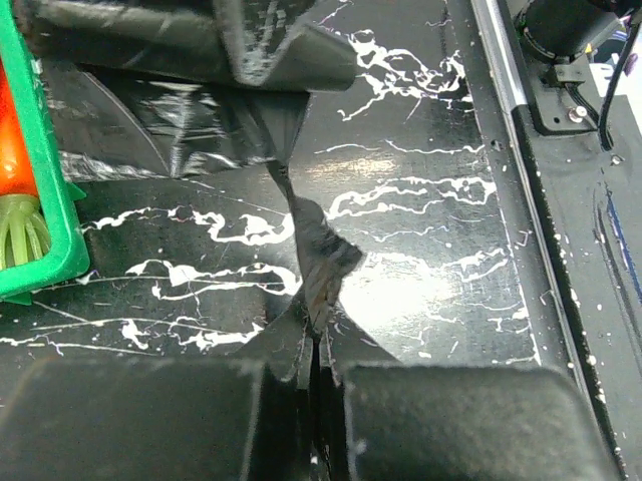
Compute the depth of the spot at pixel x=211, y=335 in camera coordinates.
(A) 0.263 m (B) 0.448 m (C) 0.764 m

(A)

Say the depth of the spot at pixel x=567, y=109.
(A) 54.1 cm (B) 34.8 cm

(B)

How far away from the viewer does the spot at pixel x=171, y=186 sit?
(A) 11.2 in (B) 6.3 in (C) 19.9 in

(A)

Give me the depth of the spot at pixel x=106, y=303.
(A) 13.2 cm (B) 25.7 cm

(B)

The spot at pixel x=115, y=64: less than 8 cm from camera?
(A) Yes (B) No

(B)

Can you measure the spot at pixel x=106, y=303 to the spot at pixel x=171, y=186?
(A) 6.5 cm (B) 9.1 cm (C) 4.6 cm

(B)

